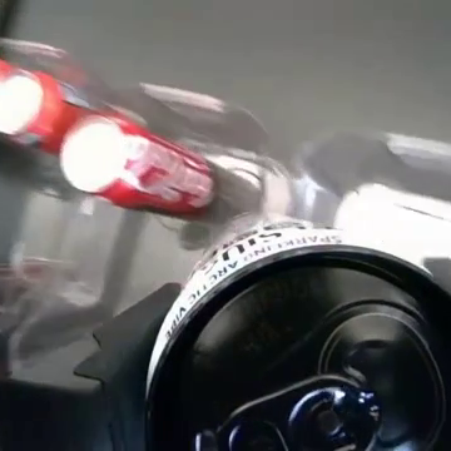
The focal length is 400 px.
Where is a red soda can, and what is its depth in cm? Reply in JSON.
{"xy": [34, 105], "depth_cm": 31.3}
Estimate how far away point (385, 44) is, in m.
0.33
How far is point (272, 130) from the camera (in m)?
0.37
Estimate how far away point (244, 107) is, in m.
0.38
